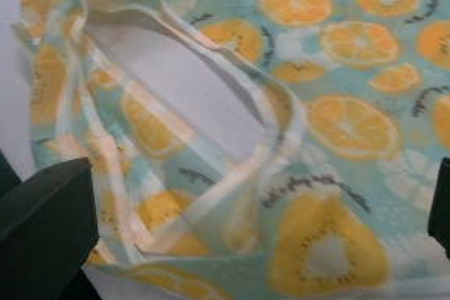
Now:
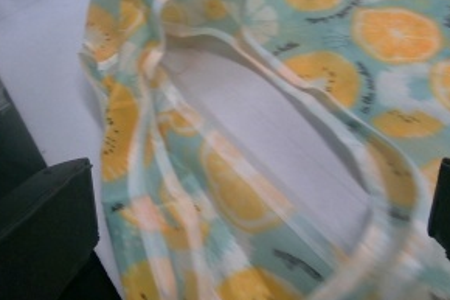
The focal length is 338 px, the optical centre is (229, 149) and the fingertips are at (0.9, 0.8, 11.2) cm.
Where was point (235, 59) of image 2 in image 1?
[158, 31]
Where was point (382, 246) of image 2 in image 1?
[264, 156]
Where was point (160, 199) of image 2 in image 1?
[84, 138]
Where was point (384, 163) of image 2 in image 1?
[275, 101]
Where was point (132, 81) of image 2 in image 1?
[58, 42]
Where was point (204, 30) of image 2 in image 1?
[129, 6]
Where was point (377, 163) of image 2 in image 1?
[270, 101]
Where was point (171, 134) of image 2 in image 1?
[98, 91]
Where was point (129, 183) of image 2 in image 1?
[57, 127]
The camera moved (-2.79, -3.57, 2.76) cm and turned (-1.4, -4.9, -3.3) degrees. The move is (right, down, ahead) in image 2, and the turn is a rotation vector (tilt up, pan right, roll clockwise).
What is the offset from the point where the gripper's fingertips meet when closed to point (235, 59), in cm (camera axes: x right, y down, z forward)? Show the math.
Match in image 1: (158, 31)
Lens distortion: small
Without the rotation = (158, 31) rotated by (1.4, 4.9, 3.3) degrees = (194, 20)
Parallax in x = 194 - 235 = -41 px
Pixels from centre = 194 - 229 = -35 px
Depth = (focal length · move right - pixels from centre · move ahead) / parallax = (338 · (-2.79) - (-35) · 2.76) / (-41) = (-943.02 - (-96.6)) / (-41) = -846.42 / (-41) = 20.6 cm
Right of the camera = (x - centre x) · depth / focal length = (235 - 229) · 20.6 / 338 = 0.4 cm
Down from the camera = (y - centre y) · depth / focal length = (59 - 149) · 20.6 / 338 = -5.5 cm
From the fingertips = (right, down, depth) - fingertips = (0.4, -5.5, 20.6) - (0.9, 0.8, 11.2) = (-0.5, -6.3, 9.4) cm
Is that point where the fingertips would close? no
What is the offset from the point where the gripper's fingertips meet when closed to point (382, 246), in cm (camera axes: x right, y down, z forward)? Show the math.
Match in image 1: (264, 156)
Lens distortion: small
Without the rotation = (264, 156) rotated by (1.4, 4.9, 3.3) degrees = (293, 151)
Parallax in y = 151 - 246 = -95 px
Pixels from centre = 151 - 149 = 2 px
Depth = (focal length · move down - pixels from centre · move ahead) / parallax = (338 · (-3.57) - 2 · 2.76) / (-95) = (-1206.66 - 5.52) / (-95) = -1212.18 / (-95) = 12.8 cm
Right of the camera = (x - centre x) · depth / focal length = (382 - 229) · 12.8 / 338 = 5.8 cm
Down from the camera = (y - centre y) · depth / focal length = (246 - 149) · 12.8 / 338 = 3.7 cm
From the fingertips = (right, down, depth) - fingertips = (5.8, 3.7, 12.8) - (0.9, 0.8, 11.2) = (4.9, 2.9, 1.6) cm
Is that point where the fingertips would close? no
